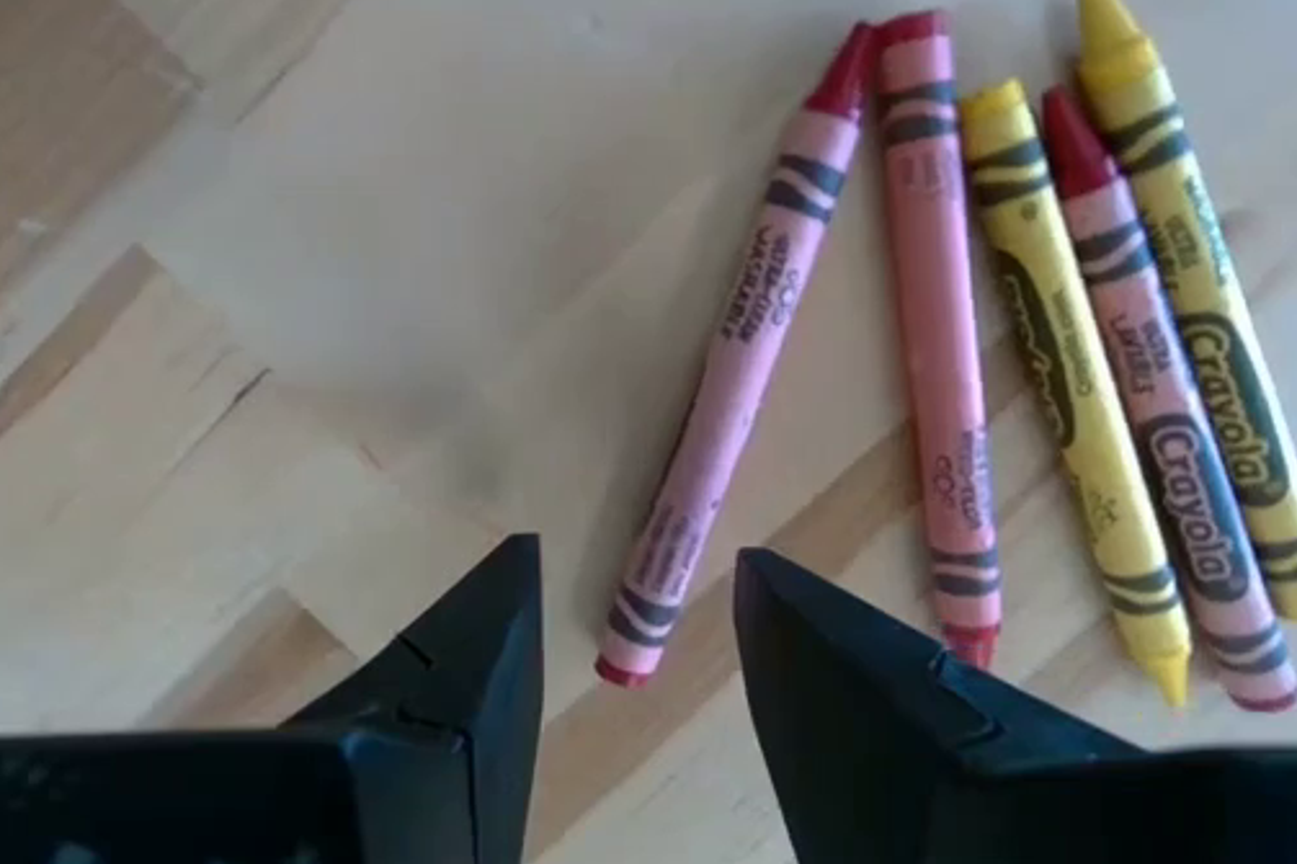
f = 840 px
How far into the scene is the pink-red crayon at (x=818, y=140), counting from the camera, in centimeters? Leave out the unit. 10.3
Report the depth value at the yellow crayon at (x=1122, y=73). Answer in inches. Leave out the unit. 4.0
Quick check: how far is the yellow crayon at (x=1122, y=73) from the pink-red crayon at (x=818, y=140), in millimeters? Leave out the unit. 38
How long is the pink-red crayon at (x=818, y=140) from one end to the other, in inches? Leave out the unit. 3.6
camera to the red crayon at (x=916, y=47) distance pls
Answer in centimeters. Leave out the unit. 10.0
